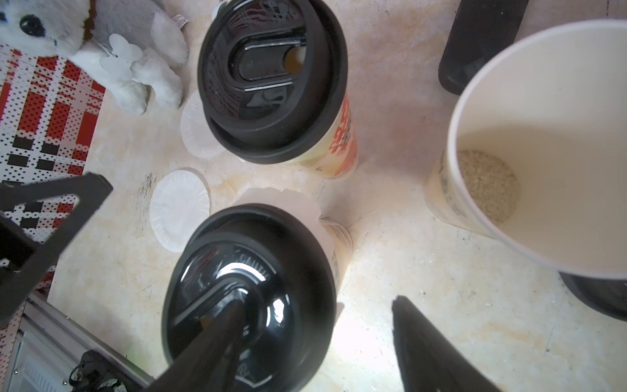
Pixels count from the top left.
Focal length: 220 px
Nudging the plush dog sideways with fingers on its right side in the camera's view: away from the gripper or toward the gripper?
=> Away from the gripper.
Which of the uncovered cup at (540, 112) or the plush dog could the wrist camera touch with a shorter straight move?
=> The uncovered cup.
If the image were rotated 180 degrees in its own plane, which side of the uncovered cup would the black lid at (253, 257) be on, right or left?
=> Right.
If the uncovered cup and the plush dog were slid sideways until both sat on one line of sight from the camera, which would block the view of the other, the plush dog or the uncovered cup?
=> The uncovered cup.
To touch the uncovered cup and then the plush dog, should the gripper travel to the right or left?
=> Left.
